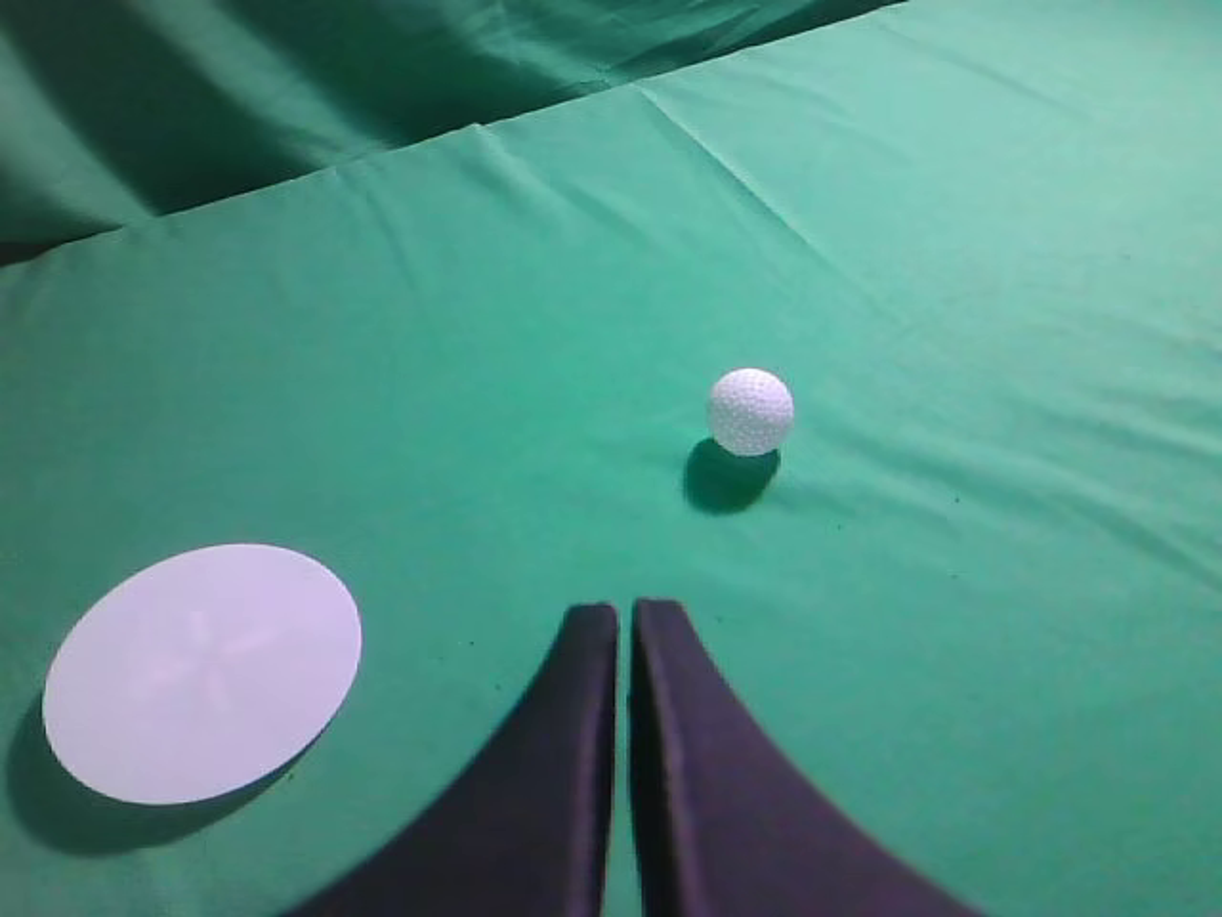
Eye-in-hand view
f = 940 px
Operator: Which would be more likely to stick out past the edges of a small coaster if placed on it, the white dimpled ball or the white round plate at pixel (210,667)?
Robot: the white round plate
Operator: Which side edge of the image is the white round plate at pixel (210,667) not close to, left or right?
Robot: right
